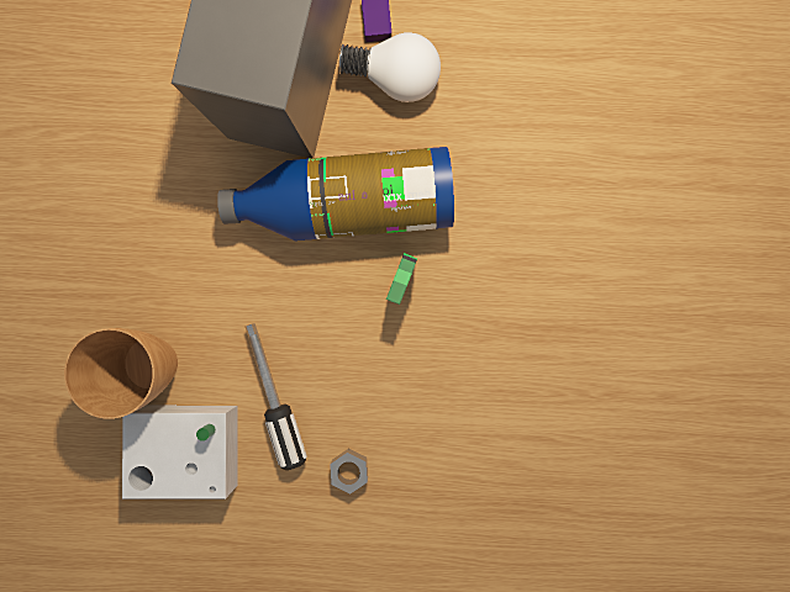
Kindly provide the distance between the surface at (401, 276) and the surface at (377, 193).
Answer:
7.1 cm.
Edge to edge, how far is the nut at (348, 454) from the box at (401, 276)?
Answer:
14.0 cm.
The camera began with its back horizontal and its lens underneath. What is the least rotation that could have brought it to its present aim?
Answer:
1°.
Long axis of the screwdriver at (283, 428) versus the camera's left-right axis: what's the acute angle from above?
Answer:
72°.
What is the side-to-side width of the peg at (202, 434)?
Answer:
1.1 cm.
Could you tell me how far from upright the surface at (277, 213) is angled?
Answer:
50°.
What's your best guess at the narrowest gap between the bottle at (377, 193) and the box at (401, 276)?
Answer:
2.1 cm.
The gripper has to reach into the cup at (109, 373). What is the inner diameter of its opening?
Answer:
6.8 cm.
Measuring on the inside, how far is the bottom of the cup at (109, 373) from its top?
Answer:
8.3 cm.
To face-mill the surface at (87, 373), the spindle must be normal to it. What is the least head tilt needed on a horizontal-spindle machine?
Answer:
6°.
